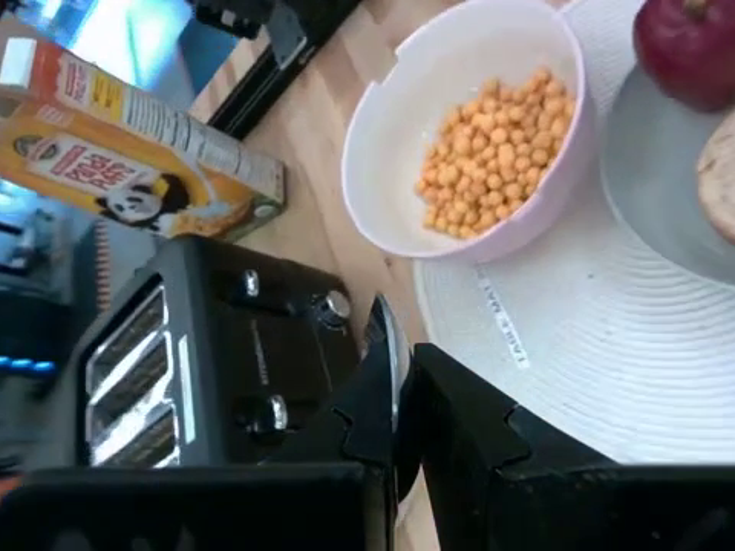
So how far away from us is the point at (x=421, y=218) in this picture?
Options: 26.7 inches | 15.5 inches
15.5 inches

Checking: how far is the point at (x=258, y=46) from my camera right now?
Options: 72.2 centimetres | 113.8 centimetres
72.2 centimetres

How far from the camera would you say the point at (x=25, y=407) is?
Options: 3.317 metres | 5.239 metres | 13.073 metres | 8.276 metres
3.317 metres

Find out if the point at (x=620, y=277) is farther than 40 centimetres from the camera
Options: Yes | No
No

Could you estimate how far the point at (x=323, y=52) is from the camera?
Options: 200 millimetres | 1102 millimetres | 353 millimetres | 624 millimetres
624 millimetres

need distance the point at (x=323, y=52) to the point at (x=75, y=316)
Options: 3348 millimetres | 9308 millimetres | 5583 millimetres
3348 millimetres

